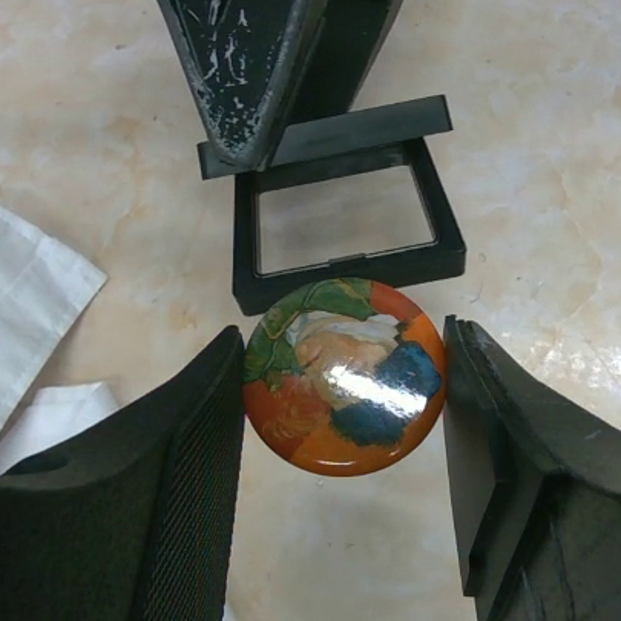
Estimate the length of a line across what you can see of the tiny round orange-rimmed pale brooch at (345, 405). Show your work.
Physical size: about 4.0 cm
Edge pixels: (345, 279), (345, 476)
Size in the image = 476 - 279 = 197 px
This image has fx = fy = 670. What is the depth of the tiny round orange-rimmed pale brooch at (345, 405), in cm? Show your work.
Distance = focal length * physical size / size in the image = 670 * 4.0 / 197 = 13.6 cm
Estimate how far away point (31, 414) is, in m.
0.248
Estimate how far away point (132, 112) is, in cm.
33.1
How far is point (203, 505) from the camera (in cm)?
9.4
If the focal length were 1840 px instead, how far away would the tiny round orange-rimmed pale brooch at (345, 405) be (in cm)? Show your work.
Distance = focal length * physical size / size in the image = 1840 * 4.0 / 197 = 37.4 cm
